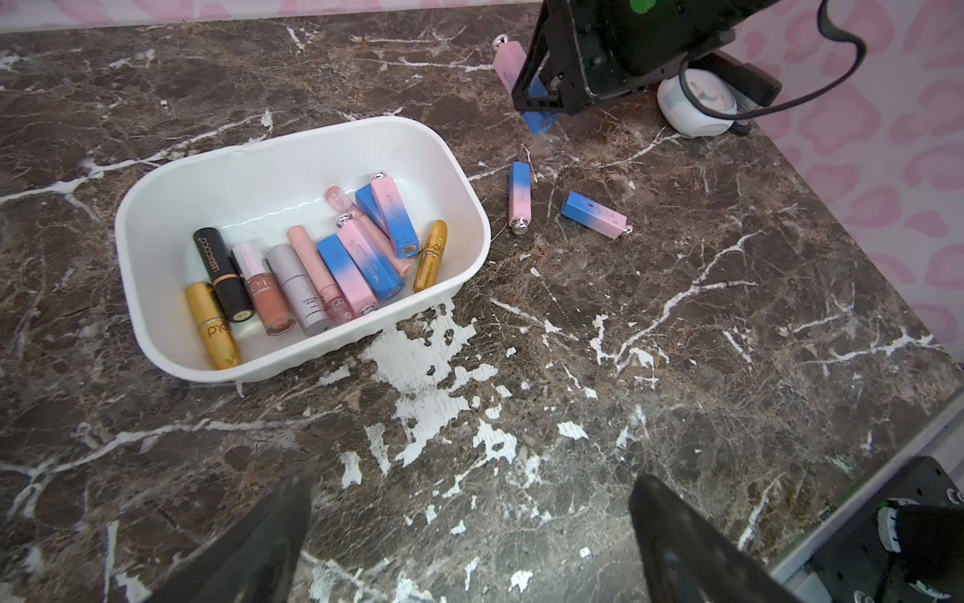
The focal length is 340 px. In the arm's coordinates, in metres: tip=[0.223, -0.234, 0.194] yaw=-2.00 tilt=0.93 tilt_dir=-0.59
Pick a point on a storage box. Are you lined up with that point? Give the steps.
Storage box: at (252, 189)
Going straight down, the gripper lands at: (422, 477)
Offset right in the picture: about -0.159 m
Offset up in the picture: about 0.209 m
Picture right, in the arm's axes = (cos(yaw), sin(yaw)) = (cos(-2.00), sin(-2.00)) = (-0.416, -0.909)
Picture up, in the arm's axes = (-sin(yaw), cos(yaw)) = (0.909, -0.416)
Move = offset right * picture right + offset up * picture up = -0.159 * (-0.416, -0.909) + 0.209 * (0.909, -0.416) = (0.256, 0.058) m
Target = tip + move = (0.223, -0.234) + (0.256, 0.058) = (0.479, -0.176) m
Length of the move = sqrt(0.256^2 + 0.058^2) = 0.262 m
Lined up (within 0.02 m)? 0.262 >= 0.02, so no
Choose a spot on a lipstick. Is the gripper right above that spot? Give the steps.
Lipstick: at (580, 208)
Going straight down, the gripper lands at: (422, 477)
Offset right in the picture: about 0.154 m
Offset up in the picture: about 0.245 m
Picture right, in the arm's axes = (cos(yaw), sin(yaw)) = (cos(-2.00), sin(-2.00)) = (-0.416, -0.909)
Picture up, in the arm's axes = (-sin(yaw), cos(yaw)) = (0.909, -0.416)
Move = offset right * picture right + offset up * picture up = 0.154 * (-0.416, -0.909) + 0.245 * (0.909, -0.416) = (0.159, -0.242) m
Target = tip + move = (0.223, -0.234) + (0.159, -0.242) = (0.382, -0.476) m
Length of the move = sqrt(0.159^2 + (-0.242)^2) = 0.290 m
Lined up (within 0.02 m)? 0.290 >= 0.02, so no
